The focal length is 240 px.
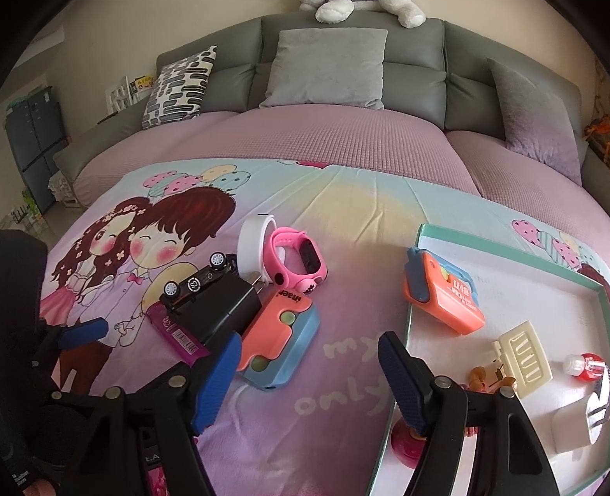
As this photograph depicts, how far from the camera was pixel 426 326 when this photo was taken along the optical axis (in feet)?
0.496

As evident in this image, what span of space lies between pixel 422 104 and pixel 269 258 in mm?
841

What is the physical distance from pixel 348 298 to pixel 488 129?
0.862 metres

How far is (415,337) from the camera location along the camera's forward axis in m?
0.146

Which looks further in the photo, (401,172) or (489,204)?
(401,172)

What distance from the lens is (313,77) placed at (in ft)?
2.039

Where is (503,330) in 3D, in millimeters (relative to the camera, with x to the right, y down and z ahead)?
(162, 62, 135)

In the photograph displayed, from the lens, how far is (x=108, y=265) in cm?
22.2

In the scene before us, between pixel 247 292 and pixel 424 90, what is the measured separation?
2.947ft

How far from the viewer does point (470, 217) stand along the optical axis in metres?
0.239

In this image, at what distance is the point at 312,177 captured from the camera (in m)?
0.307

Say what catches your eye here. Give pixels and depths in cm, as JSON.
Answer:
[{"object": "orange case", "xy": [443, 293], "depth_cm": 12.1}, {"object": "orange-blue case", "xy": [282, 346], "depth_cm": 13.9}, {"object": "tray", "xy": [446, 365], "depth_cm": 12.8}]

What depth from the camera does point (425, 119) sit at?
0.691 m

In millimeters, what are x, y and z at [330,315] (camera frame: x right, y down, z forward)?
(19, 49, 170)

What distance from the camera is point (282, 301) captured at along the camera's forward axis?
161 mm

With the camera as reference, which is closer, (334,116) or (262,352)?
(262,352)

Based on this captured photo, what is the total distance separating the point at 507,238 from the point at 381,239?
6.67 inches

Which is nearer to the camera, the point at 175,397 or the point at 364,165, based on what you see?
the point at 175,397
